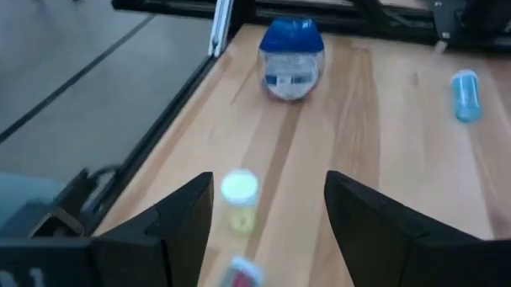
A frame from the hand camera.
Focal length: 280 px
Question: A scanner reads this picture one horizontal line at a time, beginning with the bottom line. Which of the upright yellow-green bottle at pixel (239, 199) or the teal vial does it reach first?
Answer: the upright yellow-green bottle

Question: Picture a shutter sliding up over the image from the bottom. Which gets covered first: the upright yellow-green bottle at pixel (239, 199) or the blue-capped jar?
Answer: the upright yellow-green bottle

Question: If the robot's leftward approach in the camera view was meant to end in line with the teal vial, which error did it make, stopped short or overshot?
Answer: overshot

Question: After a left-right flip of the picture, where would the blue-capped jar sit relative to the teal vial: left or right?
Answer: right

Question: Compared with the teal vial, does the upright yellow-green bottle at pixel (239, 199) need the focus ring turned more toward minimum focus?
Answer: yes

